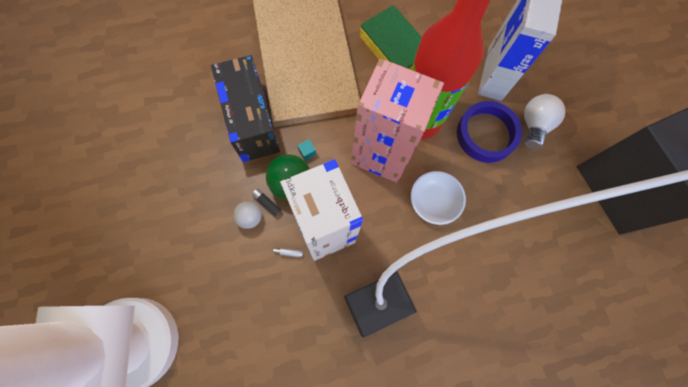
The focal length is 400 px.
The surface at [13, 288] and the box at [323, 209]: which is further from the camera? surface at [13, 288]
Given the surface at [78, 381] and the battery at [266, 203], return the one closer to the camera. surface at [78, 381]
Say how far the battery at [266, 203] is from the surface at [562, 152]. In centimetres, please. 47.5
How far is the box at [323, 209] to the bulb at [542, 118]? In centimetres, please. 39.0
